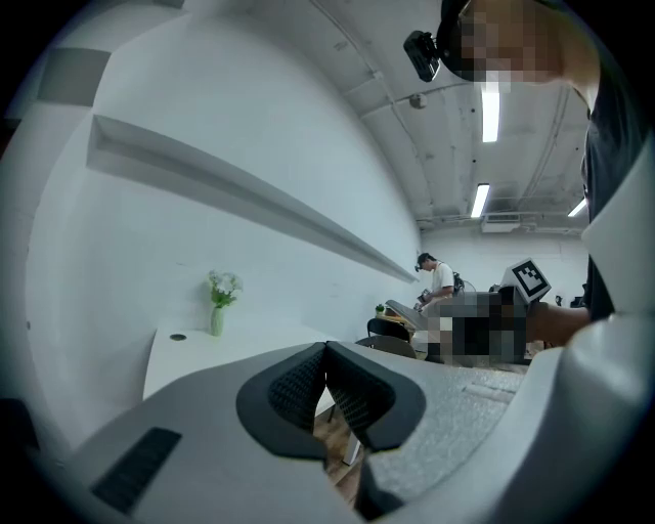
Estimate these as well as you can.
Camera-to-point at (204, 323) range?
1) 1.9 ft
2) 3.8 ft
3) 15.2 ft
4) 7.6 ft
1) 1.9 ft

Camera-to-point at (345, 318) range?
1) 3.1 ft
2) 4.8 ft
2) 4.8 ft

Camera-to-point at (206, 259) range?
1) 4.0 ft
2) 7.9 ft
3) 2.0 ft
3) 2.0 ft

